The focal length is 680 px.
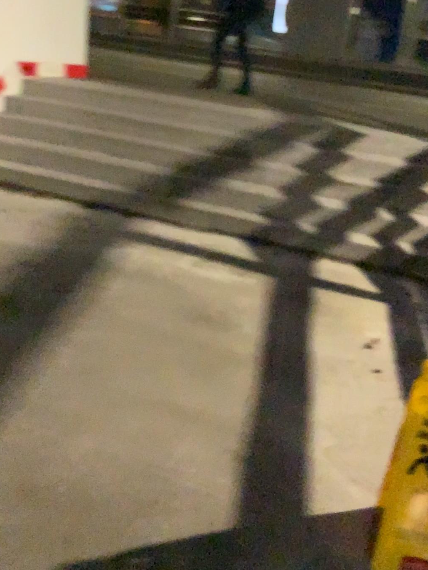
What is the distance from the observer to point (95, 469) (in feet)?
7.61

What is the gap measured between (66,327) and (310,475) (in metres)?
1.51

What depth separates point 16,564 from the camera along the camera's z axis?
1884 millimetres

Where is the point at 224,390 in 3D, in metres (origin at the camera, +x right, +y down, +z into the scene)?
(0.05, 0.46, 2.99)

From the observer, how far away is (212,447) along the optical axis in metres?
2.54

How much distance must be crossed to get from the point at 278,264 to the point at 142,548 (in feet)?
10.3

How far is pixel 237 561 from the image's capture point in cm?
198

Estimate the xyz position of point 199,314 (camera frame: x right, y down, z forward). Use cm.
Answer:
(-8, 17, 379)

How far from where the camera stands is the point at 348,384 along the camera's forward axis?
3.18 m

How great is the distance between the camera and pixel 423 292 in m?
4.57

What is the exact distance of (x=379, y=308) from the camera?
13.8 feet

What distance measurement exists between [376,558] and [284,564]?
10.6 inches

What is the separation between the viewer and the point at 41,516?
207 cm

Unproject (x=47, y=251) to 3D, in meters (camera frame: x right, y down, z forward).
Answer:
(-1.10, -0.22, 4.52)

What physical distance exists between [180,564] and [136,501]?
31cm

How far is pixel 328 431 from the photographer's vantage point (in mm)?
2754
